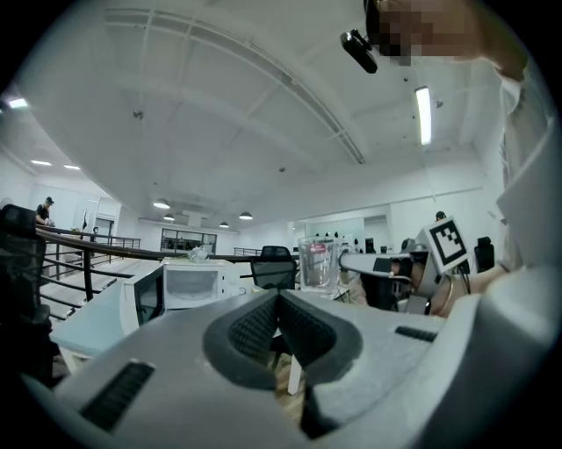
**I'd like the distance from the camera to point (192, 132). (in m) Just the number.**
2.321

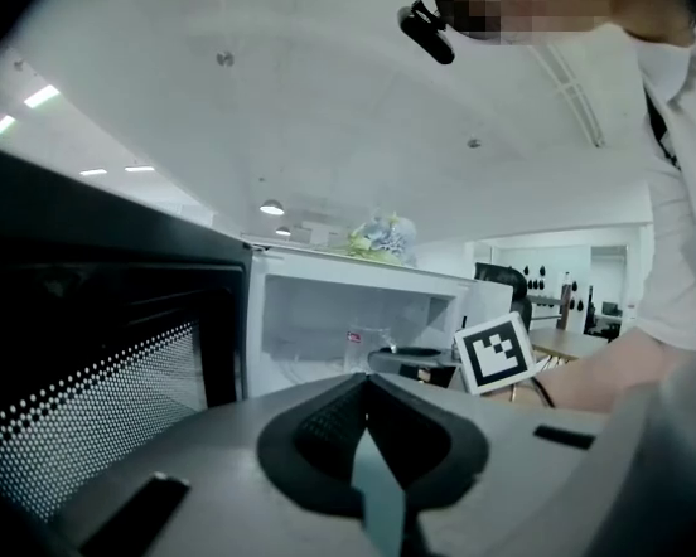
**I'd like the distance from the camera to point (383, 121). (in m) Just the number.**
2.498

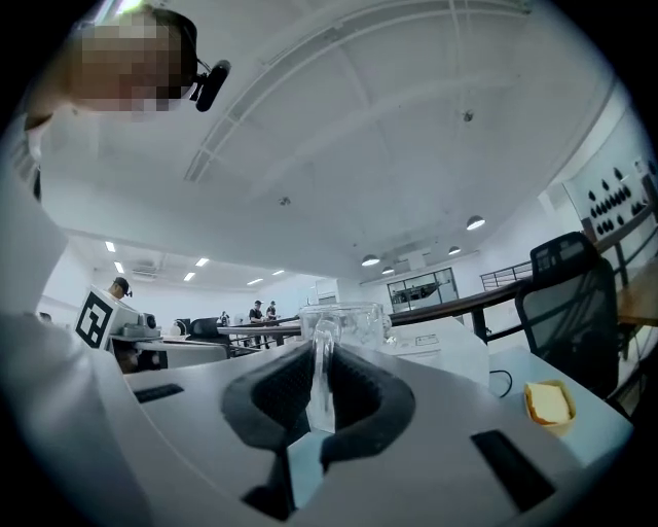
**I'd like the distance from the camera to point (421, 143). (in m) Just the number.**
2.197

